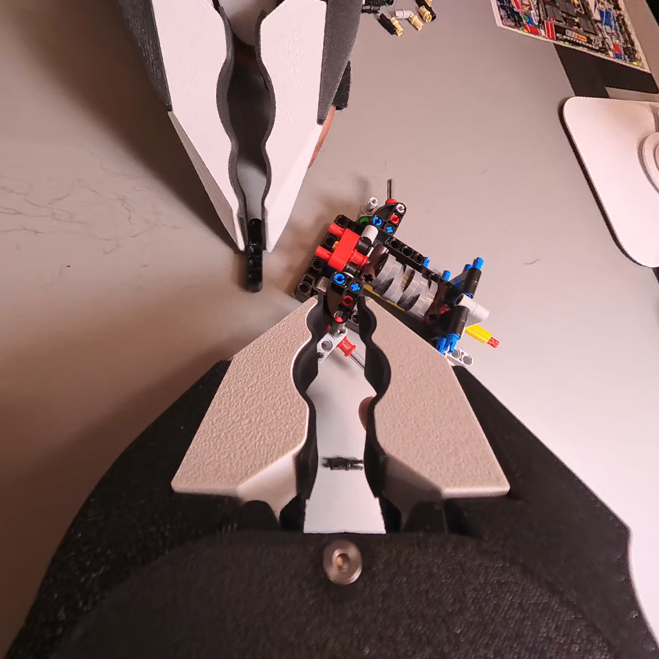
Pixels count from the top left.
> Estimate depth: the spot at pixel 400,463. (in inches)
Roughly 2.7 inches
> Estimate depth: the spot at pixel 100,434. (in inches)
Roughly 5.7 inches
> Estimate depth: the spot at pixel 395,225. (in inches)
Roughly 7.1 inches
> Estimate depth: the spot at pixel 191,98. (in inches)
Roughly 5.4 inches
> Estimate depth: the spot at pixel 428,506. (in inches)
Roughly 2.3 inches
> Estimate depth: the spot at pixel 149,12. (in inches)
Roughly 4.9 inches
